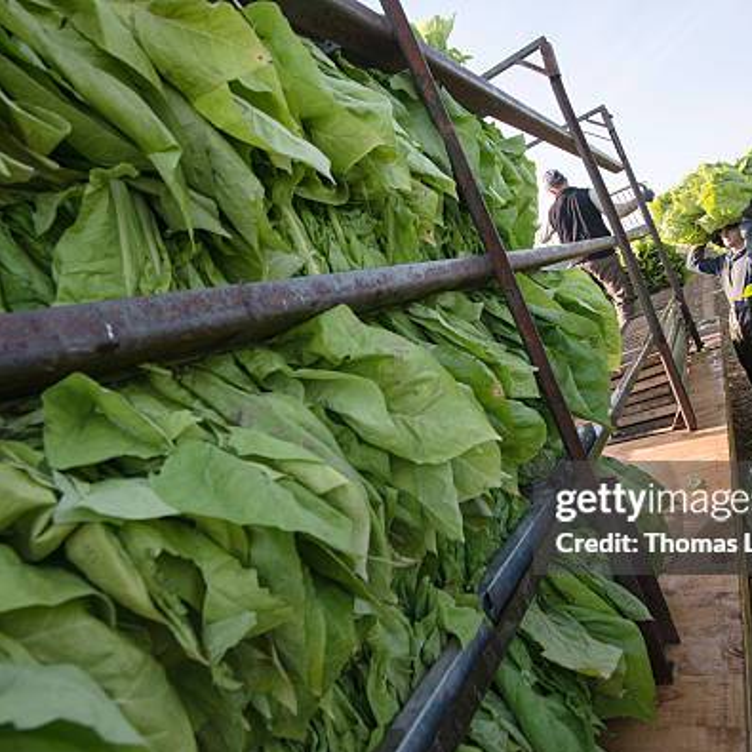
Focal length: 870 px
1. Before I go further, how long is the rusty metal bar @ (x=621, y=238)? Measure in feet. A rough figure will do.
6 feet
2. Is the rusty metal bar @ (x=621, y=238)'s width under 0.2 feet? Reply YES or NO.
YES
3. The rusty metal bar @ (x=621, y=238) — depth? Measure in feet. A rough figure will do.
13 feet
